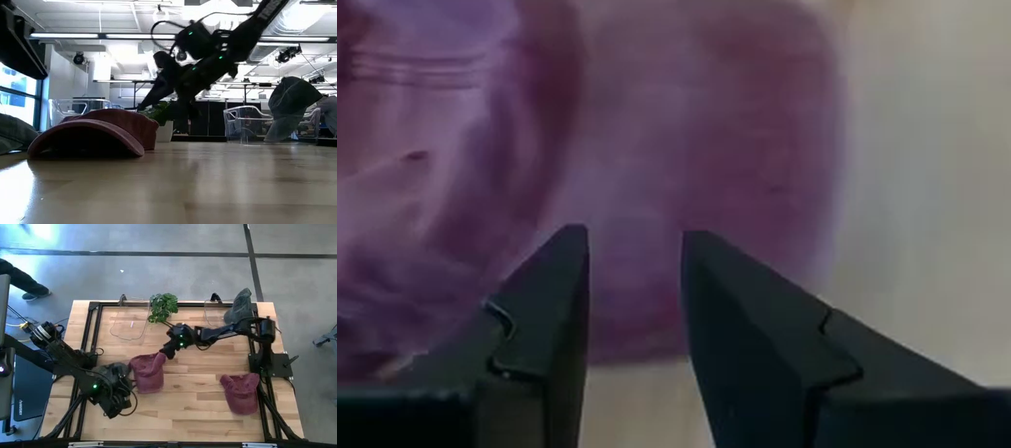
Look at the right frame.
Input: How much lateral travel brings the tool tip in line with the hat seen at x=545, y=165?
(1) left by 2.4cm (2) right by 2.4cm
Output: 1
Input: How far is the hat seen at x=545, y=165 in front of your fingers, counting only the direction they point?
(1) 4.9cm (2) 15.7cm (3) 8.8cm (4) 2.7cm
Output: 3
